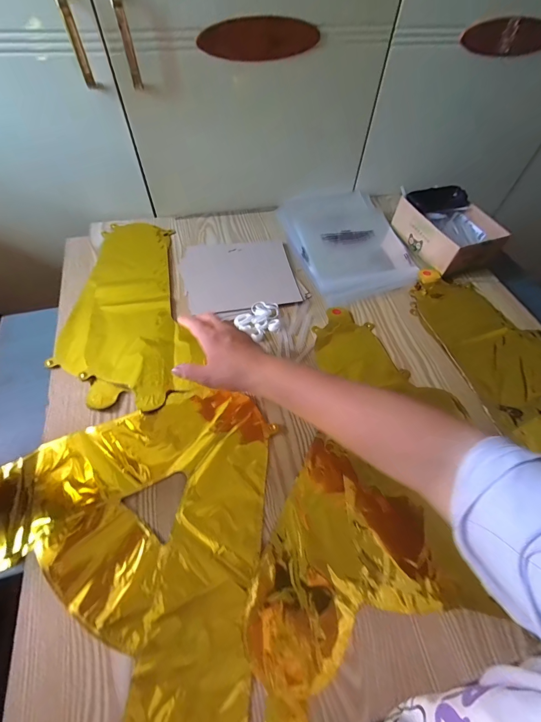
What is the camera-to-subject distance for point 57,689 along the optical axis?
28.2 centimetres

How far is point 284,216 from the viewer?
27.12 inches

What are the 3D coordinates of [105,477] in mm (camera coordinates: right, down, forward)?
(-200, 141, 381)

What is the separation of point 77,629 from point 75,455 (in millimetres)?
177

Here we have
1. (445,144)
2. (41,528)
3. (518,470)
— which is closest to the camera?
(518,470)

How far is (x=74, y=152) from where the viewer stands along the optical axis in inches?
23.26

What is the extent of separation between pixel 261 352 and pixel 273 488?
0.551 feet

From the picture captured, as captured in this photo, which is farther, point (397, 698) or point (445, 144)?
point (445, 144)

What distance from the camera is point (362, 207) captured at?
73.7 cm

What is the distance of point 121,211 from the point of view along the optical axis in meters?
0.68

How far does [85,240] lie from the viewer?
624 millimetres

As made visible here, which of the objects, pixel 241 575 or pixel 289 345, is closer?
pixel 241 575

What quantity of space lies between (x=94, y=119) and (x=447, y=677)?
2.936 ft

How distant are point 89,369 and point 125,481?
177mm

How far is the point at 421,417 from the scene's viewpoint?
274 mm

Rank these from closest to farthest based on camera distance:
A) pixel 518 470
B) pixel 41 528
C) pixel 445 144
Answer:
1. pixel 518 470
2. pixel 41 528
3. pixel 445 144

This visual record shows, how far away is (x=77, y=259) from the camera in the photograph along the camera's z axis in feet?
1.95

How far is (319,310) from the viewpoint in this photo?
0.55 m

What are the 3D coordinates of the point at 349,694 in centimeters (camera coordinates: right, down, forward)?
(7.2, 30.7, 28.8)

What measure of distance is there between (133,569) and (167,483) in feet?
0.29

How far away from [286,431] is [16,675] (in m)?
0.35

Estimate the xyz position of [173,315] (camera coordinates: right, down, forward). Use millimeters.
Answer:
(-163, -77, 527)
